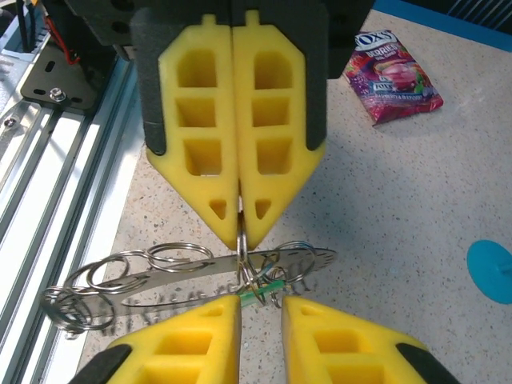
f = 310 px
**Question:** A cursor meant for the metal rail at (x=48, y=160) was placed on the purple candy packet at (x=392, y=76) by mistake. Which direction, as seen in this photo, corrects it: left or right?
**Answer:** left

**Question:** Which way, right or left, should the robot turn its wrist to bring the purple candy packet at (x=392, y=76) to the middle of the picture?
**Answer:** right

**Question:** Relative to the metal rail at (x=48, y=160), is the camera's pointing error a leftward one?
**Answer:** no

